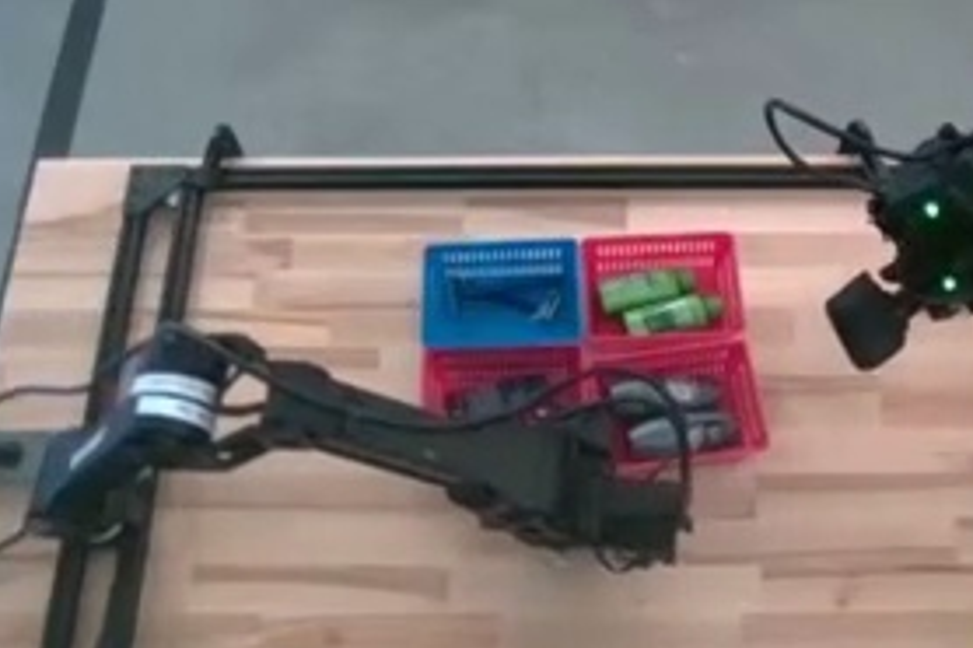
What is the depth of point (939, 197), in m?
0.743
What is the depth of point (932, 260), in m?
0.833
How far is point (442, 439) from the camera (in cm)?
75.6
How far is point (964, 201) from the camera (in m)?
0.741
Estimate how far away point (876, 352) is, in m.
0.831
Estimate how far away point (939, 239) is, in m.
0.825
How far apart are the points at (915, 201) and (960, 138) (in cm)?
5.2
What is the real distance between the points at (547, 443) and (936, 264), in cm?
31.8
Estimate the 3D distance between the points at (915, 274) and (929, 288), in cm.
1.6
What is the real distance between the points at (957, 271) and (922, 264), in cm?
3.7
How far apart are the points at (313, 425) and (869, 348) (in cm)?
40.8
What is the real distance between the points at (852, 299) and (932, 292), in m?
0.065
